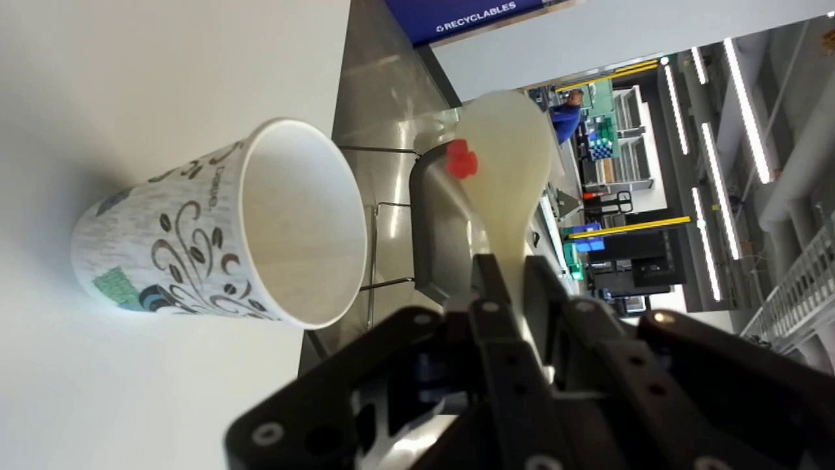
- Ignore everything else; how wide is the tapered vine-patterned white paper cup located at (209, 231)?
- 7.0 cm
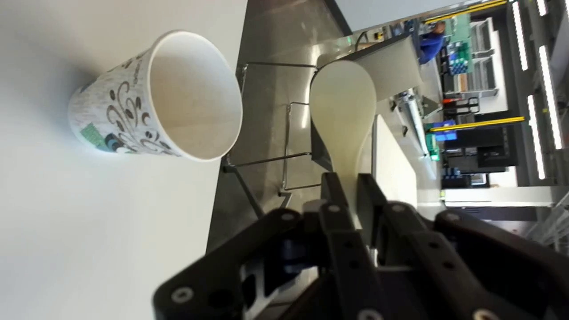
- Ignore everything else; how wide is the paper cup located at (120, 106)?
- 7.9 cm
